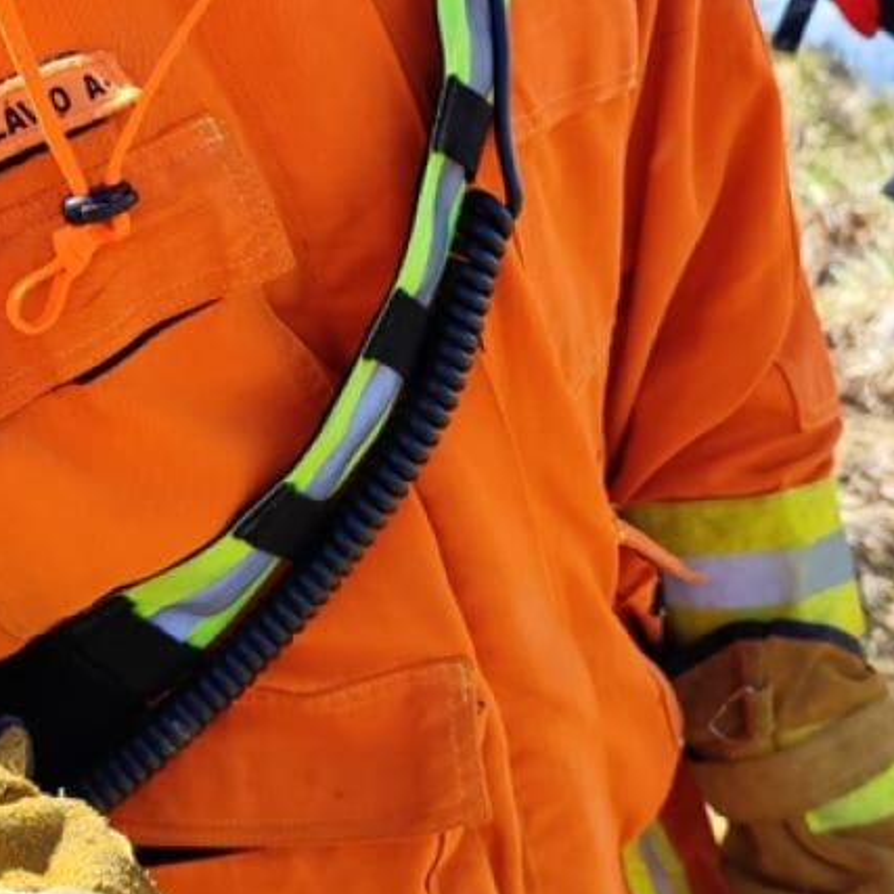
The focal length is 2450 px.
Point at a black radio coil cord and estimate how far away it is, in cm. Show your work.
Location: (344, 520)
Edges: (109, 809), (505, 172)
Apparent span = sqrt((505 - 109)^2 + (809 - 172)^2) = 750 px
Physical span: about 23.6 cm
Depth = focal length * physical span / apparent span = 2450 * 23.6 / 750 = 77.1 cm
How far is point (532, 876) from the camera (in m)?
0.843
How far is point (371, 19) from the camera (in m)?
0.779
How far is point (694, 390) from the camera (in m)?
0.932
